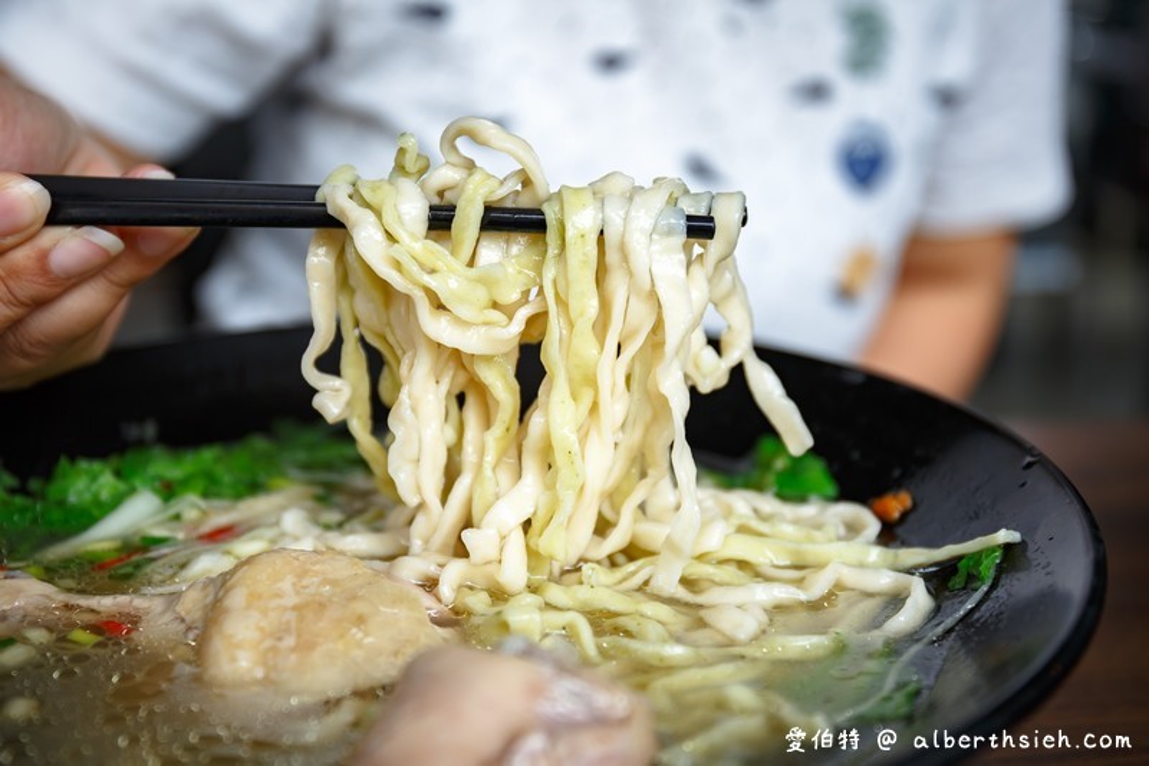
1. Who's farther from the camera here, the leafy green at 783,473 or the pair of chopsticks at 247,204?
The leafy green is more distant.
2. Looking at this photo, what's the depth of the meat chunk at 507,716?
27.1 centimetres.
